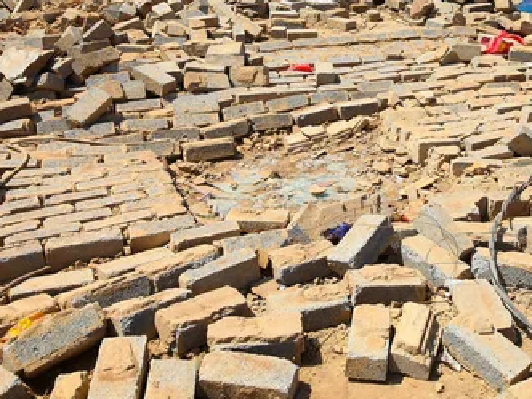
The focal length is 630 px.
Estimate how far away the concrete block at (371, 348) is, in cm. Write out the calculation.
Opposite edges: (371, 305), (365, 381)
Real span: about 32.7 cm
Span in pixels = sqrt((371 - 365)^2 + (381 - 305)^2) = 76 px
Distance = focal length * real span / span in pixels = 630 * 32.7 / 76 = 271.1 cm
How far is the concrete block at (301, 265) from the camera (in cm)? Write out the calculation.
Opposite edges: (268, 258), (334, 246)
Real span: about 35.2 cm
Span in pixels = sqrt((334 - 268)^2 + (258 - 246)^2) = 67 px
Distance = focal length * real span / span in pixels = 630 * 35.2 / 67 = 331.0 cm
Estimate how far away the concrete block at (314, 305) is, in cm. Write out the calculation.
Opposite edges: (268, 309), (350, 302)
Real span: about 39.5 cm
Span in pixels = sqrt((350 - 268)^2 + (309 - 302)^2) = 82 px
Distance = focal length * real span / span in pixels = 630 * 39.5 / 82 = 303.5 cm
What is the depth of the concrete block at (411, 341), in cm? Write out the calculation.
Opposite edges: (424, 304), (407, 377)
Real span: about 31.9 cm
Span in pixels = sqrt((424 - 407)^2 + (377 - 304)^2) = 75 px
Distance = focal length * real span / span in pixels = 630 * 31.9 / 75 = 268.0 cm
